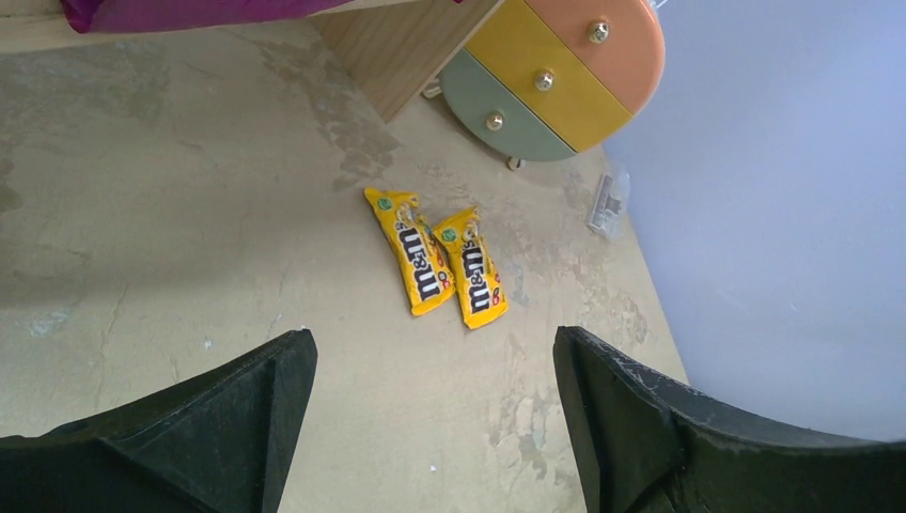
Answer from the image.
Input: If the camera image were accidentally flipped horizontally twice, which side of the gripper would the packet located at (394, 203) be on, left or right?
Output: left
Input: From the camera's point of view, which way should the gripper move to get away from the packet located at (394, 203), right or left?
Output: right
